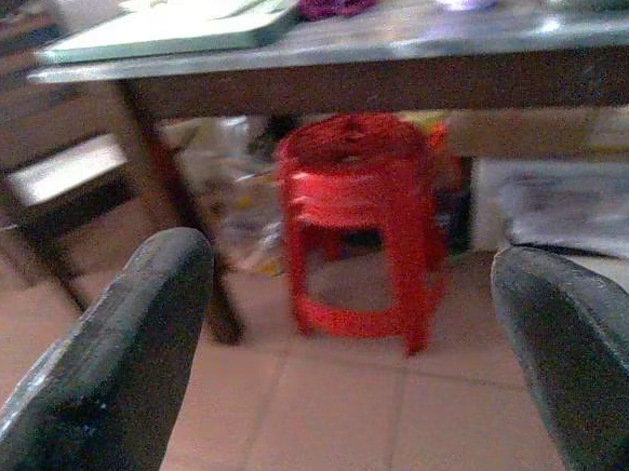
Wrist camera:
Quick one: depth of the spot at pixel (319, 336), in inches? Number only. 41.6
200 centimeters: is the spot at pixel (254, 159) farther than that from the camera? No.
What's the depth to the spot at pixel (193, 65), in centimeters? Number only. 55.6
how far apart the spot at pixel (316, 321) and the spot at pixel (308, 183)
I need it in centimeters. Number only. 32.8
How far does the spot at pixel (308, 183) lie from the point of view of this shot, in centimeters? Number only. 79.7
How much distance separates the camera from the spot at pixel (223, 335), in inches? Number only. 41.1
